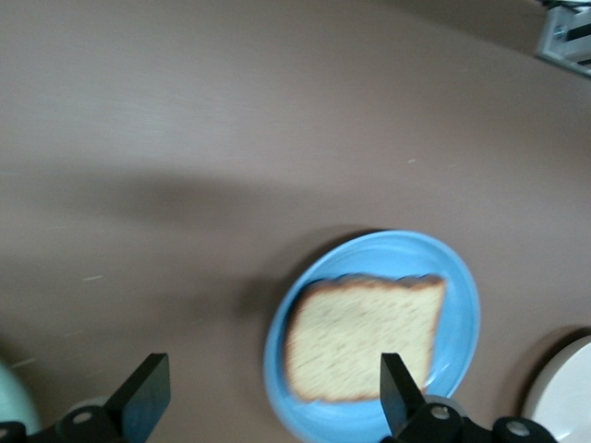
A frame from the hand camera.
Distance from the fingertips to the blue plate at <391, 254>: 6.9 inches.
